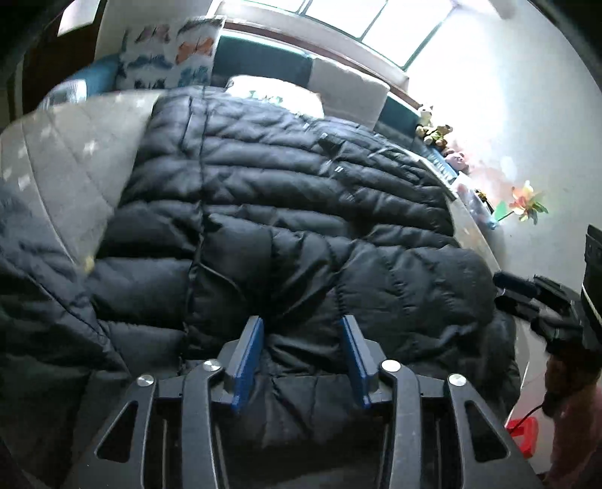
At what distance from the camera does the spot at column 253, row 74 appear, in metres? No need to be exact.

1.07

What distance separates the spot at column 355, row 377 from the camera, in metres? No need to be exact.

0.08

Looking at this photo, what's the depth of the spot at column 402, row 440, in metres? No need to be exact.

0.04

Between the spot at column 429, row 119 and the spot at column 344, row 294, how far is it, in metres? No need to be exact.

2.34

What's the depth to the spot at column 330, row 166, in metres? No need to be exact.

0.23

